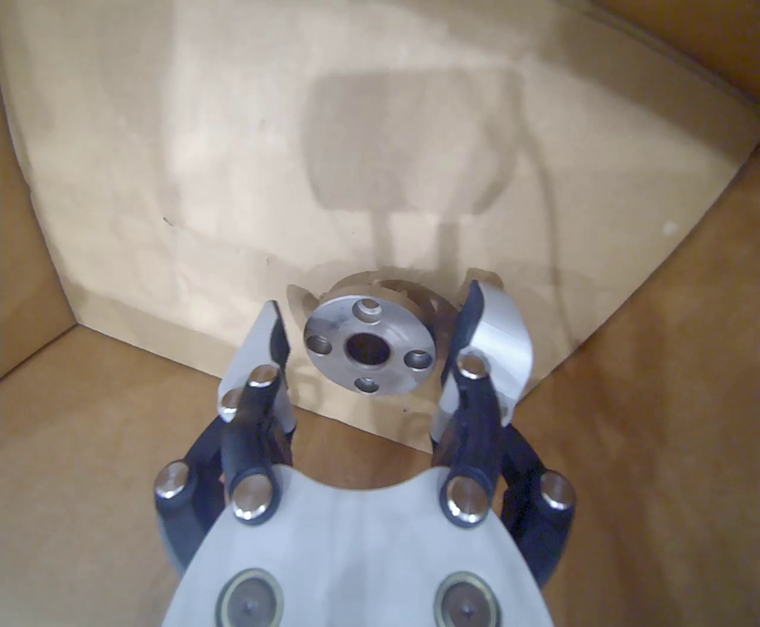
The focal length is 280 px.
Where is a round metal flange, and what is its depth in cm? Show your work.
Pixel: (368, 338)
Edge pixels: (305, 345), (433, 335)
Size in pixels = √((433 - 305)² + (345 - 335)²) = 128 px
True size ≈ 5.2 cm
Depth = focal length × true size / size in pixels = 280 × 5.2 / 128 = 11.4 cm
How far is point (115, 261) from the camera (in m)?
0.150
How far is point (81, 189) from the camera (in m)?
0.128
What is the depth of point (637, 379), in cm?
9.3
